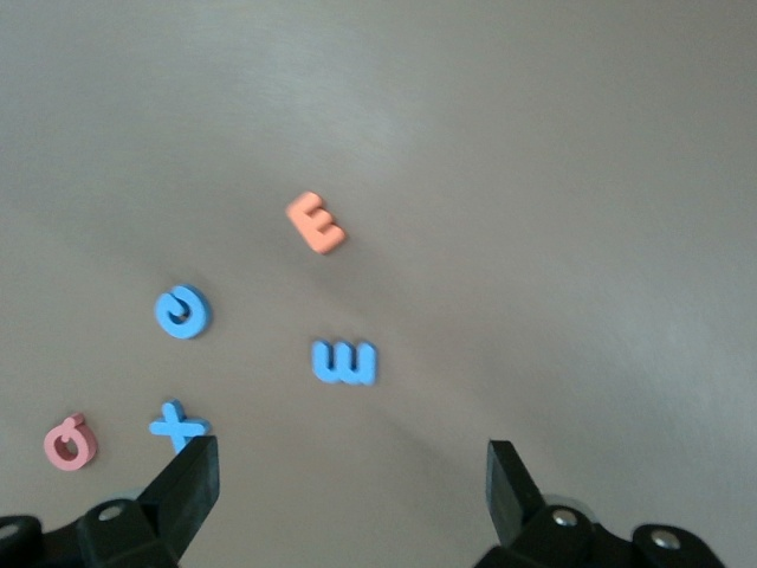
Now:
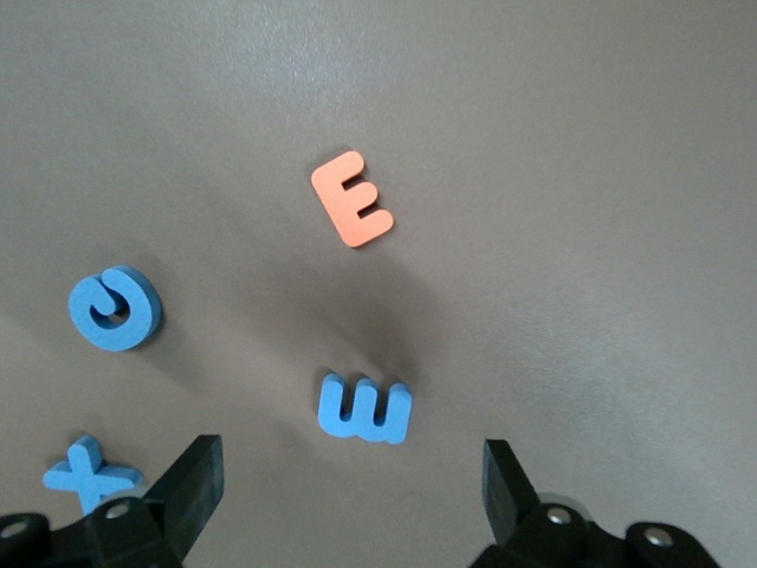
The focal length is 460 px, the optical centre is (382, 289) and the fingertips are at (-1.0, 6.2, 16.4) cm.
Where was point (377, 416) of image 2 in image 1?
[353, 366]
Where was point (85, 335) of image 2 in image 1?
[166, 329]
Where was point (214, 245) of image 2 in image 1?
[238, 264]
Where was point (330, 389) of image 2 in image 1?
[319, 350]
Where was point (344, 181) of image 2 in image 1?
[308, 211]
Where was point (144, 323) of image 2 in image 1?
[201, 319]
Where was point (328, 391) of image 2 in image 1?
[317, 351]
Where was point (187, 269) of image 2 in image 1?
[223, 281]
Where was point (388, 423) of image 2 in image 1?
[362, 370]
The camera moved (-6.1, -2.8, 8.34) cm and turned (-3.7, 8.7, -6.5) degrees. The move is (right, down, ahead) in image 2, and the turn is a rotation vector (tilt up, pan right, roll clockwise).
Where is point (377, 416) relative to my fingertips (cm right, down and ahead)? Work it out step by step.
Same point in image 1: (353, 366)
Lens distortion: small
With the camera's turn undone = (353, 366) rotated by (3.7, -8.7, 6.5) degrees = (275, 329)
Disparity in x = 275 - 377 = -102 px
Pixels from centre = 275 - 382 = -107 px
Depth = (focal length × move right - pixels from centre × move ahead) / disparity = (460 × (-6.1) - (-107) × 8.34) / (-102) = (-2806 - (-892.38)) / (-102) = -1913.62 / (-102) = 18.8 cm
Right of the camera = (x - centre x) × depth / focal length = (377 - 382) × 18.8 / 460 = -0.2 cm
Down from the camera = (y - centre y) × depth / focal length = (416 - 289) × 18.8 / 460 = 5.2 cm
Offset = (right, down, depth) - fingertips = (-0.2, 5.2, 18.8) - (-1.0, 6.2, 16.4) = (0.8, -1.0, 2.4) cm
Is that point where the fingertips would close? no
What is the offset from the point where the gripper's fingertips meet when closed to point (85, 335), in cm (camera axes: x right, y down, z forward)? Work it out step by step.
Same point in image 1: (166, 329)
Lens distortion: small
With the camera's turn undone = (166, 329) rotated by (3.7, -8.7, 6.5) degrees = (72, 270)
Disparity in y = 270 - 335 = -65 px
Pixels from centre = 270 - 289 = -19 px
Depth = (focal length × move down - pixels from centre × move ahead) / disparity = (460 × (-2.8) - (-19) × 8.34) / (-65) = (-1288 - (-158.46)) / (-65) = -1129.54 / (-65) = 17.4 cm
Right of the camera = (x - centre x) × depth / focal length = (85 - 382) × 17.4 / 460 = -11.2 cm
Down from the camera = (y - centre y) × depth / focal length = (335 - 289) × 17.4 / 460 = 1.7 cm
Offset = (right, down, depth) - fingertips = (-11.2, 1.7, 17.4) - (-1.0, 6.2, 16.4) = (-10.2, -4.5, 1.0) cm
Is that point where the fingertips would close? no
